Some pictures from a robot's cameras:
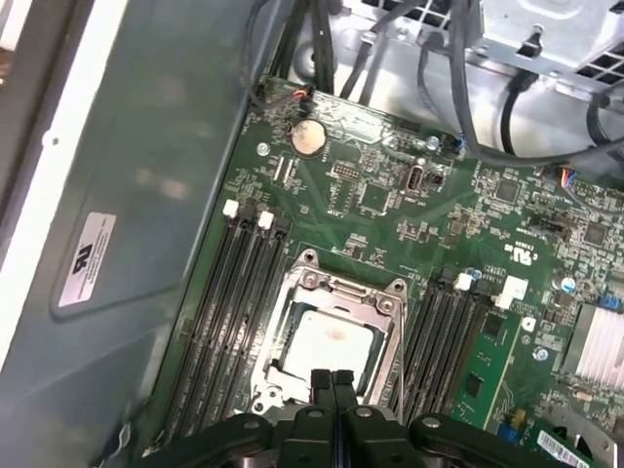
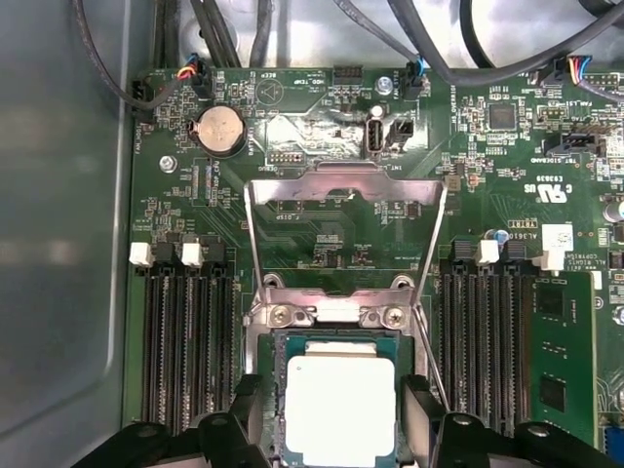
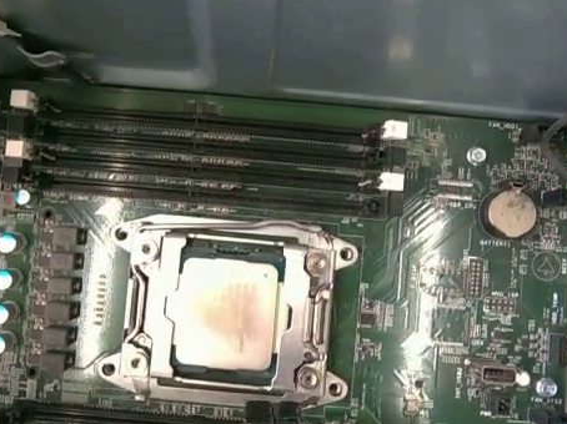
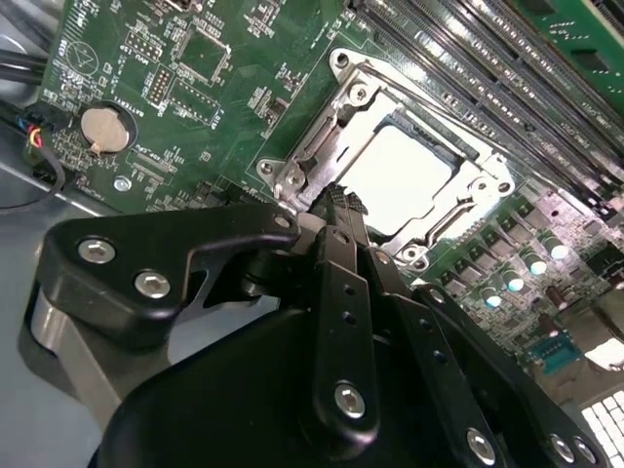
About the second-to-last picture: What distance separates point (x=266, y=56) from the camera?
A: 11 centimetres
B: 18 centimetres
B
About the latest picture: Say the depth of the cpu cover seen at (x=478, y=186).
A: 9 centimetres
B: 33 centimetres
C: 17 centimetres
C
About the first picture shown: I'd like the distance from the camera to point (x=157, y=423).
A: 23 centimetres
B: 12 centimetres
A
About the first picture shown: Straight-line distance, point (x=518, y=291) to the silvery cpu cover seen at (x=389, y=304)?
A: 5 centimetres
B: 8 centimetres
B
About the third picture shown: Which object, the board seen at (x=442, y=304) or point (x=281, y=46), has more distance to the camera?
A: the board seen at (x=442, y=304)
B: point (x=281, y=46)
A
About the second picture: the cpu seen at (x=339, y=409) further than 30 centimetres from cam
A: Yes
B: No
B
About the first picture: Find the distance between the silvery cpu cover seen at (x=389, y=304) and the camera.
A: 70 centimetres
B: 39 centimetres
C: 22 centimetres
C
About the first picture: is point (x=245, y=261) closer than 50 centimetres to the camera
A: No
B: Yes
B
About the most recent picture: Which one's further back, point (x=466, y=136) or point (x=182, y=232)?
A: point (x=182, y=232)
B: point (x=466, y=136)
B
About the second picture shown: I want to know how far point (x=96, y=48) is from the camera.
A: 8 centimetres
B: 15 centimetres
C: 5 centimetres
B
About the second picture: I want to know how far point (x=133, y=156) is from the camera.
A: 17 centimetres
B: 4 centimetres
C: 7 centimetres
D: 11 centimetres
A
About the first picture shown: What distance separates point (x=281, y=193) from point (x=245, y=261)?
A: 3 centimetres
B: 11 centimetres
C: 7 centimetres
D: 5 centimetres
D
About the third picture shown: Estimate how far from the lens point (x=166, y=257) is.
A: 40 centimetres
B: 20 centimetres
B
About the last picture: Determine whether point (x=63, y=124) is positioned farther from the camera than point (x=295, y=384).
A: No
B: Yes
B
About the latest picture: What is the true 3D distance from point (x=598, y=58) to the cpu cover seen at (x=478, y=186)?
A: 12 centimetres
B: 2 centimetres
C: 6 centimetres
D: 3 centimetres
C
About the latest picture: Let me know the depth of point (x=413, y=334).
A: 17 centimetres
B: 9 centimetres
B
